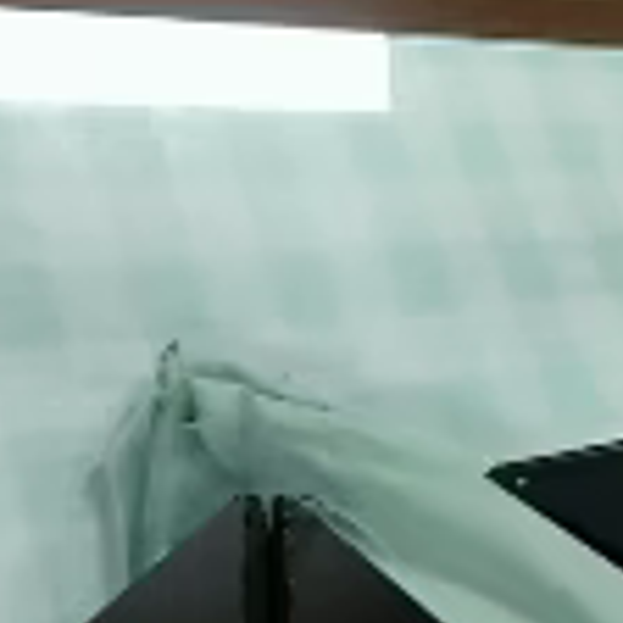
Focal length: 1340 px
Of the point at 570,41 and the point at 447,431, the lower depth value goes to the point at 447,431.
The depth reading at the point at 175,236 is 0.62 metres.
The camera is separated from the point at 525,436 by 0.69 metres.
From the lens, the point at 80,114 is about 0.62 metres away.
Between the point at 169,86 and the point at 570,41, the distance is 0.32 metres.
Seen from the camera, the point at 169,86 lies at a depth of 0.66 metres.
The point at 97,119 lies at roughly 0.63 metres from the camera.
